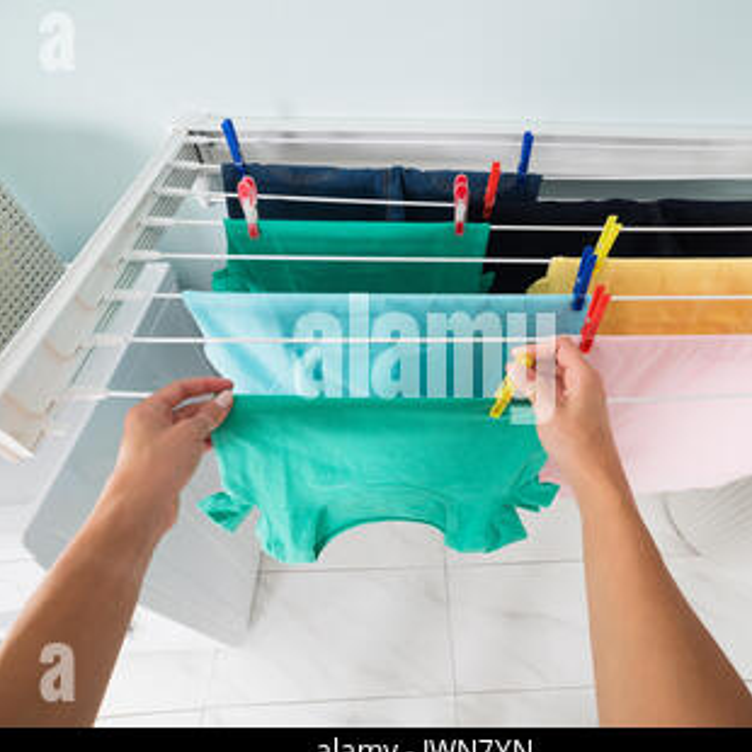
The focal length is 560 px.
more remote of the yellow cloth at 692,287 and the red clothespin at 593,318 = the yellow cloth
